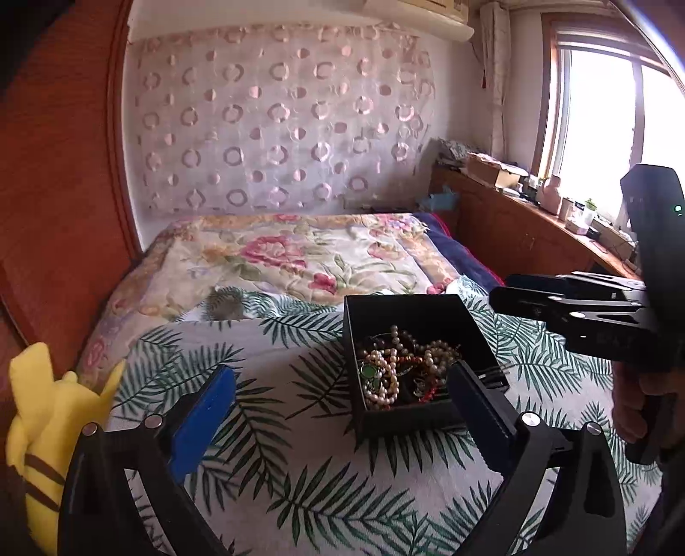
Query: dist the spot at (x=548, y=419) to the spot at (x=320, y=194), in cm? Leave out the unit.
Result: 203.2
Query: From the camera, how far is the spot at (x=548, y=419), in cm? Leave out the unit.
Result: 19.8
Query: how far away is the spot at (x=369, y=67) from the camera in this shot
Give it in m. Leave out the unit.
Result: 1.406
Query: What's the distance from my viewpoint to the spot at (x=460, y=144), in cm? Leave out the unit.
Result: 178.9
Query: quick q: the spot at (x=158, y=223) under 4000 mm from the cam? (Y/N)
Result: Y
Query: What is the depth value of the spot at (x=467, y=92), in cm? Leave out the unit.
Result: 160.9
